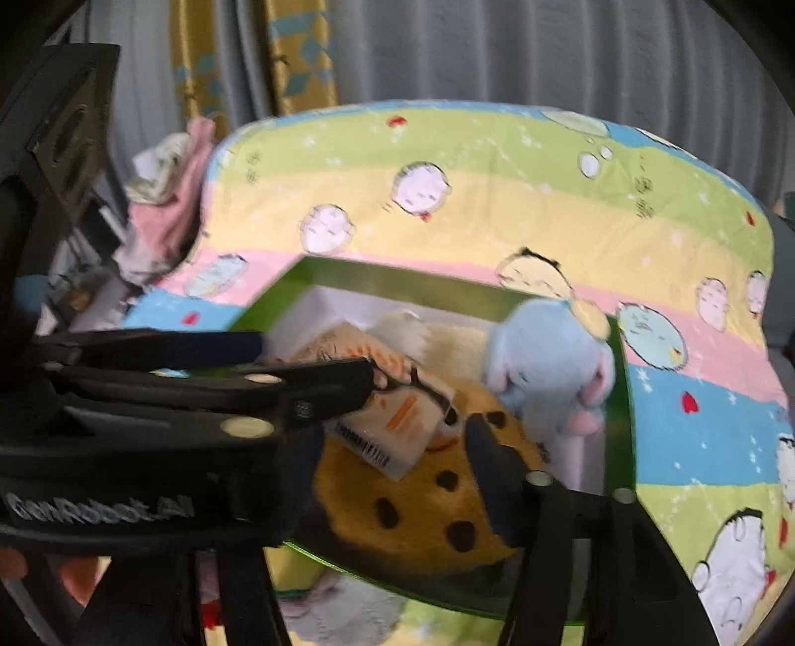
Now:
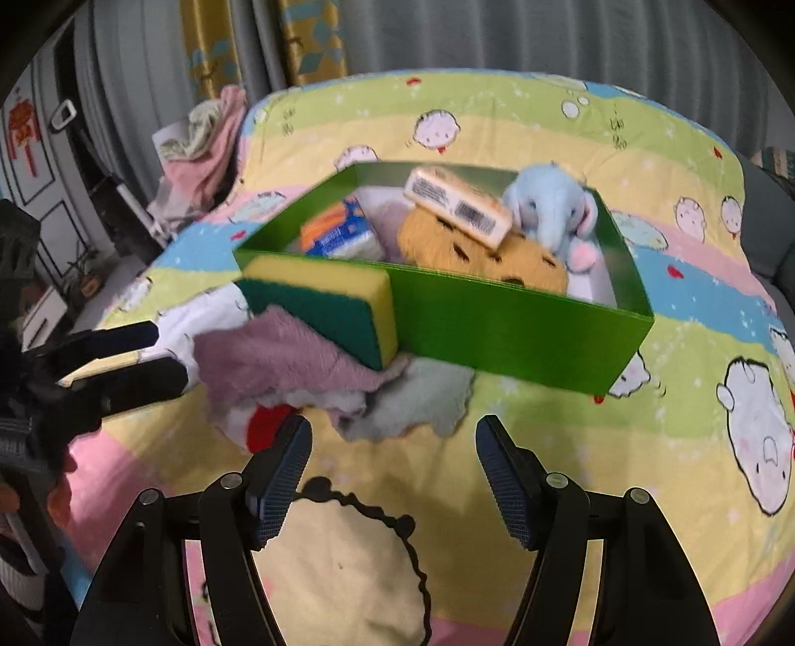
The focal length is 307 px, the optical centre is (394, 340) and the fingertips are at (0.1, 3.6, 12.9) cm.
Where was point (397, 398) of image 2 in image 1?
[324, 607]
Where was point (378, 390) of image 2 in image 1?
[308, 596]
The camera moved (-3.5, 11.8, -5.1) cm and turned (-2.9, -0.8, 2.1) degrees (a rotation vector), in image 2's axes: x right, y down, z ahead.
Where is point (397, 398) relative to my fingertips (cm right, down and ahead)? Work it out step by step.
In image 1: (324, 607)
Lens distortion: too large to triangulate
Estimated depth ≈ 18.4 cm
Right of the camera = (x - centre x) · depth / focal length = (397 - 394) · 18.4 / 307 = 0.2 cm
Down from the camera = (y - centre y) · depth / focal length = (398 - 340) · 18.4 / 307 = 3.5 cm
From the fingertips = (right, down, depth) - fingertips = (0.2, 3.5, 18.4) - (0.1, 3.6, 12.9) = (0.1, -0.1, 5.5) cm
Between the fingers? no
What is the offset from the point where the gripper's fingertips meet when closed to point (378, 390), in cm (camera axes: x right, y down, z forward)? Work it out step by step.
In image 1: (308, 596)
Lens distortion: too large to triangulate
Estimated depth ≈ 18.9 cm
Right of the camera = (x - centre x) · depth / focal length = (378 - 394) · 18.9 / 307 = -1.0 cm
Down from the camera = (y - centre y) · depth / focal length = (390 - 340) · 18.9 / 307 = 3.1 cm
From the fingertips = (right, down, depth) - fingertips = (-1.0, 3.1, 18.9) - (0.1, 3.6, 12.9) = (-1.1, -0.5, 6.0) cm
Between the fingers? no
